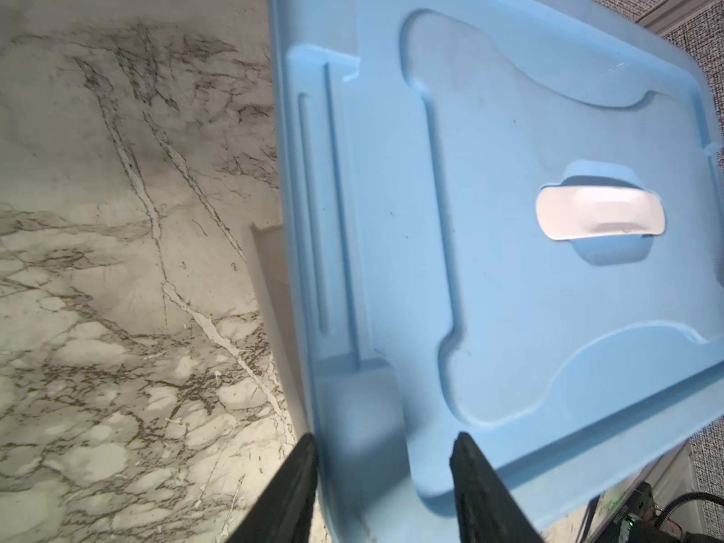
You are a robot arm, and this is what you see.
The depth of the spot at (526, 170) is 131 millimeters.
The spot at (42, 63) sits 219 millimeters from the camera.
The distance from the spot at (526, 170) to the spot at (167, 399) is 267 millimeters.
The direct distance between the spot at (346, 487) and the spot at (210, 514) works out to 215 millimeters.
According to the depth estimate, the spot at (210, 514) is 231 millimeters from the camera.
